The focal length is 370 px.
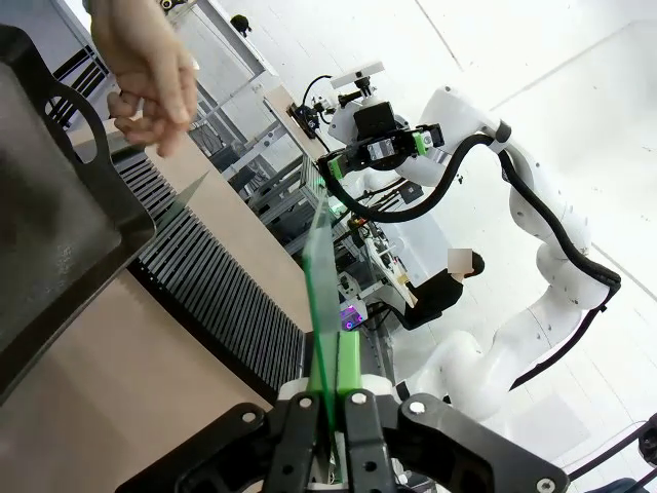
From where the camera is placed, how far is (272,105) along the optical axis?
78.60 inches

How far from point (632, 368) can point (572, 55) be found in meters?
3.51

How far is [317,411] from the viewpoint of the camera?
10.3cm

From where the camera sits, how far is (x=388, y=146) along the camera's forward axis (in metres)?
0.45

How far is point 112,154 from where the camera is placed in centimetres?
41.6

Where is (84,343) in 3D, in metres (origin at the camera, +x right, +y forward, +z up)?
(-0.224, 0.283, -0.084)

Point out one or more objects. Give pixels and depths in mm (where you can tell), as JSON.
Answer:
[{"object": "dark tray", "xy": [62, 216]}, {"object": "circuit board", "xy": [320, 276]}, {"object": "black rack", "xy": [222, 299], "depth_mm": 497}]

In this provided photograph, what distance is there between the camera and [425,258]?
2.56 m

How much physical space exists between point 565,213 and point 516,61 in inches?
153.90

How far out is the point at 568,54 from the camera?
3319 millimetres

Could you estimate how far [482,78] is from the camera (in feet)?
11.68

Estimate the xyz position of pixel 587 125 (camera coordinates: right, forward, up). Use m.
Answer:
(3.298, 3.736, 1.606)

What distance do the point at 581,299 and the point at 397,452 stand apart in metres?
0.69

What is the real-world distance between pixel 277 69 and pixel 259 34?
42.9cm

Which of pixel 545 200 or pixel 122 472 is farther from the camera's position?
pixel 545 200

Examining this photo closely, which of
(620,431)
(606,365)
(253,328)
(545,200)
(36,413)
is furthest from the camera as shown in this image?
(606,365)

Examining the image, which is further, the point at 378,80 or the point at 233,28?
the point at 378,80

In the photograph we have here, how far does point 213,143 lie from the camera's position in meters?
3.36
